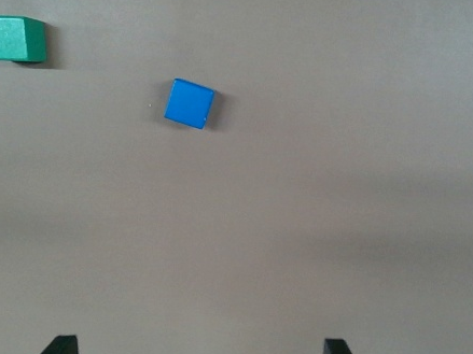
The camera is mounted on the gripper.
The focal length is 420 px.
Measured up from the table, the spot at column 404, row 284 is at 0.0 in.
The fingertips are 16.5 in off the table.
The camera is 22.1 in above the table.
